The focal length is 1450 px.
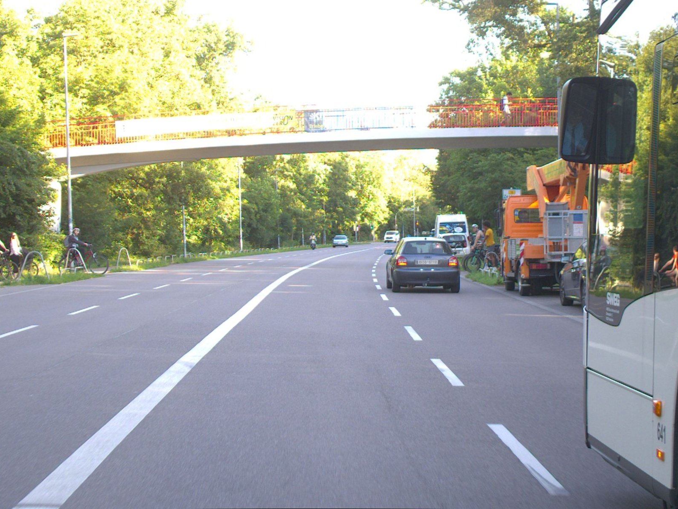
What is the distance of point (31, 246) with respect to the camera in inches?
2046

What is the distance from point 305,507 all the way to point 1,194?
162 feet

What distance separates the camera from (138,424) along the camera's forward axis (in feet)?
37.1

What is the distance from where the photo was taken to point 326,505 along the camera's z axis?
8.06 m

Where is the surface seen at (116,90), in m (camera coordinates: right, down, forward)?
(-11.33, -8.30, 73.72)

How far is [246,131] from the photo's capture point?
6446 cm

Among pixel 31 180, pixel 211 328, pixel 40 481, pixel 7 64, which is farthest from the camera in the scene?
pixel 7 64

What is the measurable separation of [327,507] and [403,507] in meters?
0.43

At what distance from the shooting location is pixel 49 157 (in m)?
56.7

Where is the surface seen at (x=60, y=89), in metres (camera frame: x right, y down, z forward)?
(-14.14, -8.30, 73.35)

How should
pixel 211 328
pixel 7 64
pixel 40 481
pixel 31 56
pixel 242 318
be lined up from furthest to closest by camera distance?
pixel 31 56 > pixel 7 64 > pixel 242 318 > pixel 211 328 > pixel 40 481

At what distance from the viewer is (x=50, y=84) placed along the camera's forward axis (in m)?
70.8

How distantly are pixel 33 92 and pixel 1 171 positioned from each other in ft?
14.4

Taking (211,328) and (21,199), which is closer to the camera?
(211,328)

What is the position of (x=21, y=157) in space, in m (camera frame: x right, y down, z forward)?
(-12.48, -3.79, 56.82)

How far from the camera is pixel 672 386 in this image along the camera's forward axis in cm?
651

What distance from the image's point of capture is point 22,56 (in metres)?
72.4

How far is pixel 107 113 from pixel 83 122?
1.50 m

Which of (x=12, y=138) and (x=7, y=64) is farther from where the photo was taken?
(x=7, y=64)

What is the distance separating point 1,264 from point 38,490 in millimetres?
43914

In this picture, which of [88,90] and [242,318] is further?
[88,90]

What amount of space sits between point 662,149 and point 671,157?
0.21 meters

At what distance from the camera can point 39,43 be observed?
2960 inches
